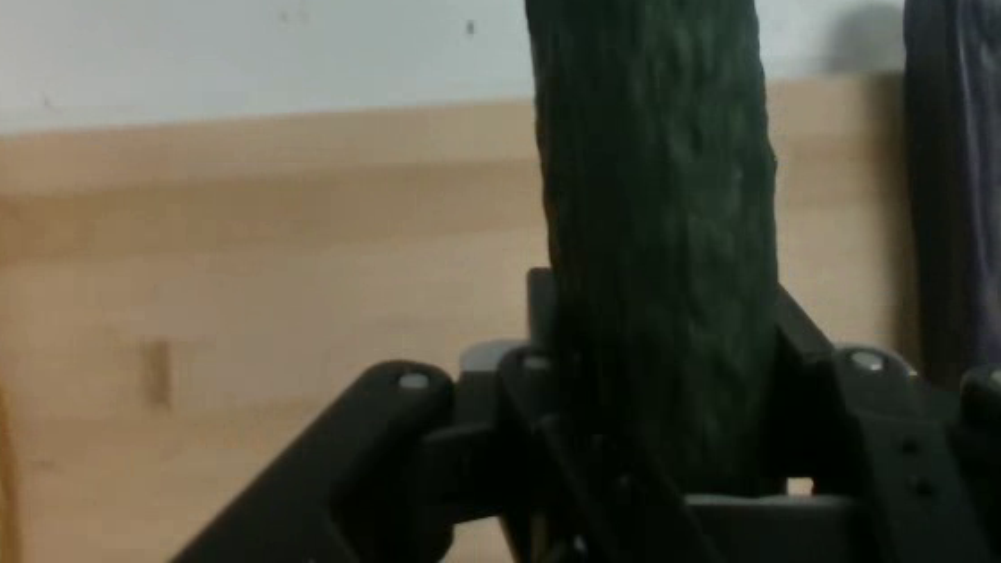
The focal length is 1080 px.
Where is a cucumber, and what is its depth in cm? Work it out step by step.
Position in the image: (658, 165)
Endpoints: (537, 108), (763, 88)
Size in the image = sqrt((763 - 537)**2 + (108 - 88)**2) = 227 px
True size ~ 2.9 cm
Distance from the camera = focal length * true size / size in the image = 1080 * 2.9 / 227 = 13.8 cm
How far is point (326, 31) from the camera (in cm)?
37.8
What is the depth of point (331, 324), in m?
0.332
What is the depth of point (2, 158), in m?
0.339
